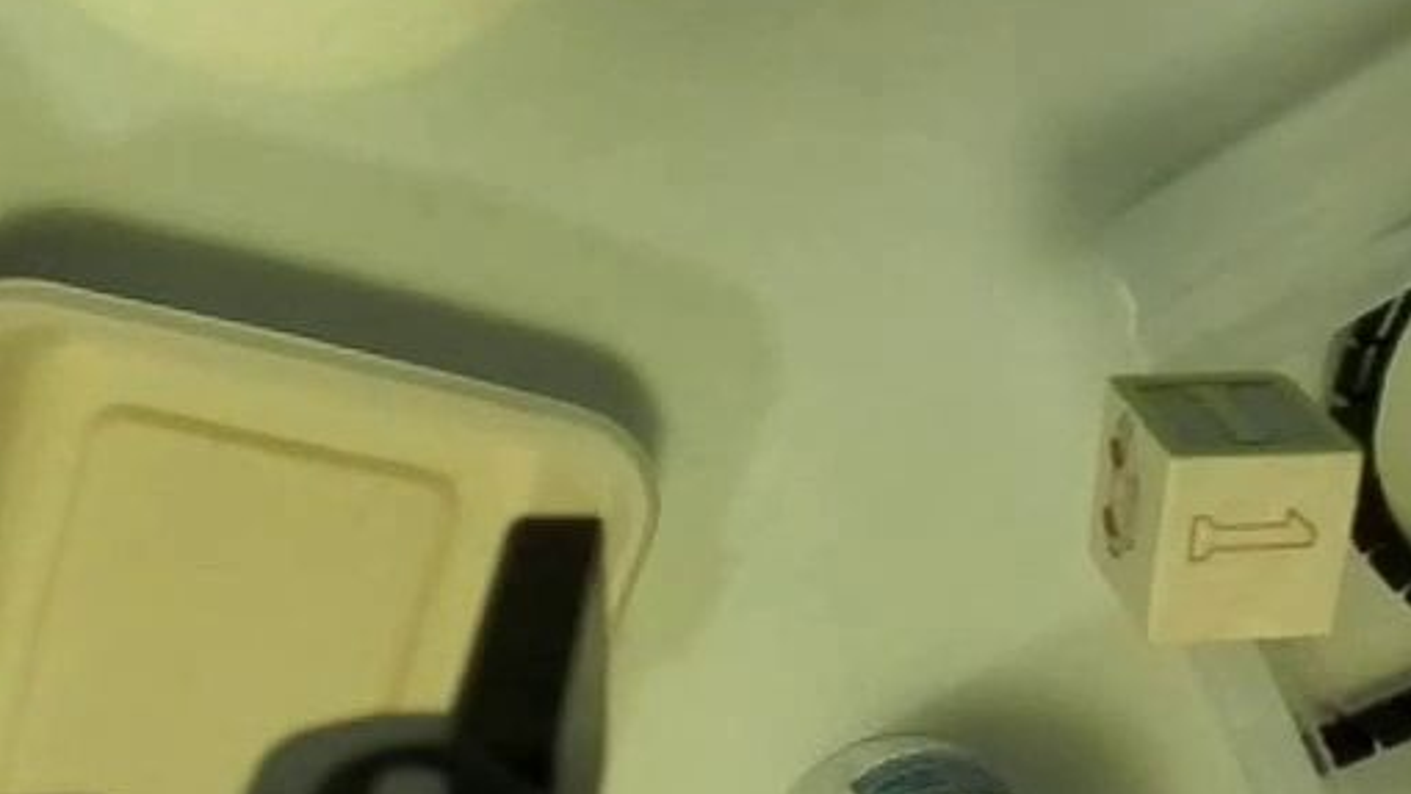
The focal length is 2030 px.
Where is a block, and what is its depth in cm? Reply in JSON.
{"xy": [1224, 457], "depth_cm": 28.9}
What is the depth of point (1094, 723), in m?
0.477
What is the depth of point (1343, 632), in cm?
46.8
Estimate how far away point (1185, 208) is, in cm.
42.3
